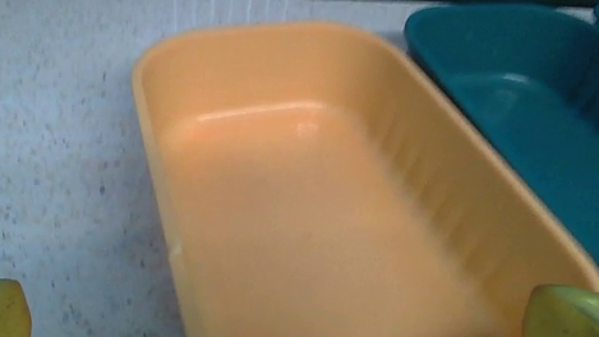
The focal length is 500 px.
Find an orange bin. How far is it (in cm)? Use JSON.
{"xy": [332, 230], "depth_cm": 27.6}
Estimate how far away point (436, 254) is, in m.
0.27
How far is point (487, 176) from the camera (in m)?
0.24
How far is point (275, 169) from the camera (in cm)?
30.7
